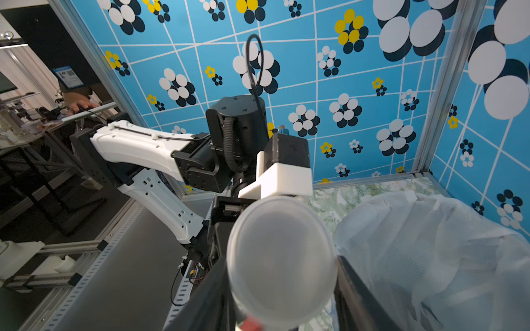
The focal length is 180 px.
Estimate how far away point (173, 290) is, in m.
0.530
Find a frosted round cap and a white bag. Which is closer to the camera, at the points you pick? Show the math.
Frosted round cap: at (280, 251), depth ≈ 9.2 cm
White bag: at (442, 264), depth ≈ 31.0 cm
Compare the depths: 9.2 < 31.0
Closer to the camera: frosted round cap
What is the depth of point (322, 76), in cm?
55.6
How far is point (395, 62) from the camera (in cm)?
53.0
